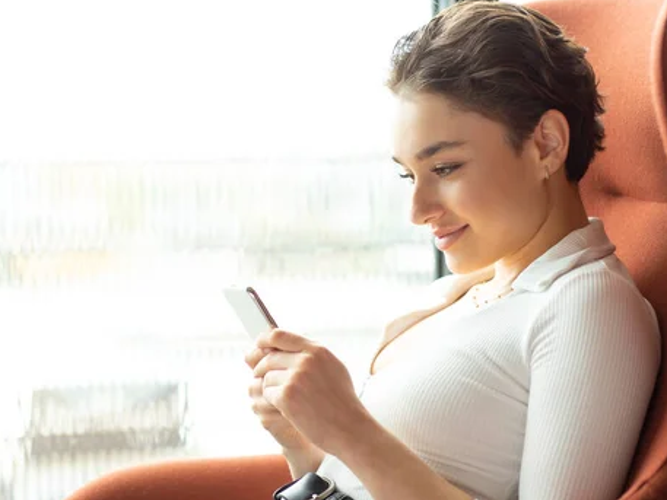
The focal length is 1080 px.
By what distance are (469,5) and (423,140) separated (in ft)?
0.64

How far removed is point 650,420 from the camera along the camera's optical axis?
1197 millimetres

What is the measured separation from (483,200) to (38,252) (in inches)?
39.2

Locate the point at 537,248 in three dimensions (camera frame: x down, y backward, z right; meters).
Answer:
(0.00, -1.32, 0.25)

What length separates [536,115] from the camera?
49.7 inches

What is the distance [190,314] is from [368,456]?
37.5 inches

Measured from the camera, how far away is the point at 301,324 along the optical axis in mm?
2086

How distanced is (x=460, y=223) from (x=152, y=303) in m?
0.89

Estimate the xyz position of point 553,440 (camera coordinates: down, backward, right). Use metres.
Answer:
(0.20, -1.10, 0.23)

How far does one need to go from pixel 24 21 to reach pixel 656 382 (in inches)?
50.5

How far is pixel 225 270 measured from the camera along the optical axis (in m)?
2.04

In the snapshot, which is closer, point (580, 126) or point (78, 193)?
point (580, 126)

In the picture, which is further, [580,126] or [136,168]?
[136,168]

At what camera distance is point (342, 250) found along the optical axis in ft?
6.87

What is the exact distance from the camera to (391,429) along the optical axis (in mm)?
1271

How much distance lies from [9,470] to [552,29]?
1.27 m

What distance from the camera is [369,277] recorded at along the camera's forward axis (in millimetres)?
2121

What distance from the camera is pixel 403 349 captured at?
1.46 metres

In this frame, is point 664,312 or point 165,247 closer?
point 664,312

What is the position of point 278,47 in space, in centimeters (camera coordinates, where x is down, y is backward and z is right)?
(-38, -204, -11)

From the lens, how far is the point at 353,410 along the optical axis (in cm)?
116
